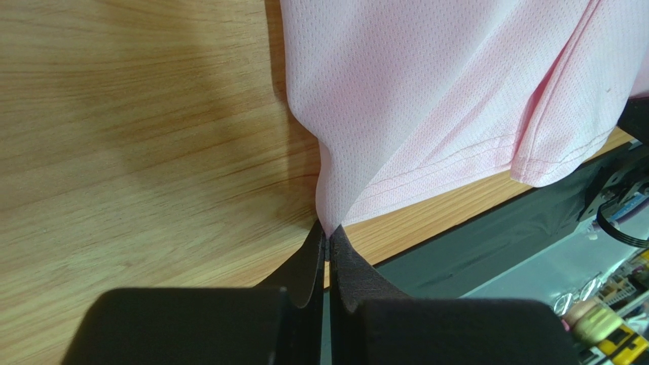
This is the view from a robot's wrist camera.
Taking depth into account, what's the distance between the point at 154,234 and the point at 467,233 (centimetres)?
about 19.6 cm
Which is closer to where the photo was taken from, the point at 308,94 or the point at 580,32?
the point at 308,94
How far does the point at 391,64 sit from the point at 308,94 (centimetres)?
about 3.0 cm
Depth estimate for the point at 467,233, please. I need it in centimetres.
about 22.9 cm
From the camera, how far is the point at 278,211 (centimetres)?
about 13.3 cm
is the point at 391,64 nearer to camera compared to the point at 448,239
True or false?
true
